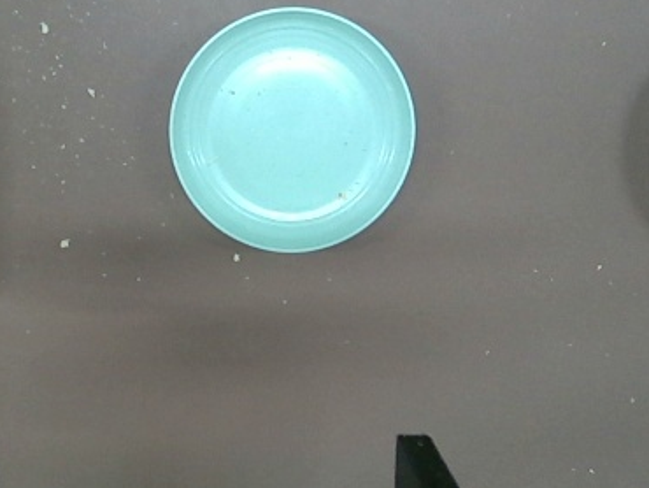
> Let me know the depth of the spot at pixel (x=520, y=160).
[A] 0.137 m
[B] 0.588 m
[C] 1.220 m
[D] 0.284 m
B
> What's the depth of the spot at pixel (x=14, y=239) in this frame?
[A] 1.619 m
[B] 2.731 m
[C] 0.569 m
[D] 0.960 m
C
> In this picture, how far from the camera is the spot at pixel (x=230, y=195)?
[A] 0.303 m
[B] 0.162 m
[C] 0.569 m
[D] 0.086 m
C
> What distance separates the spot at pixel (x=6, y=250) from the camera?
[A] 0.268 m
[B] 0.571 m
B
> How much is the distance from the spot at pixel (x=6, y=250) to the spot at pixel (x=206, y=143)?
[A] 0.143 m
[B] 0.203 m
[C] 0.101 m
B
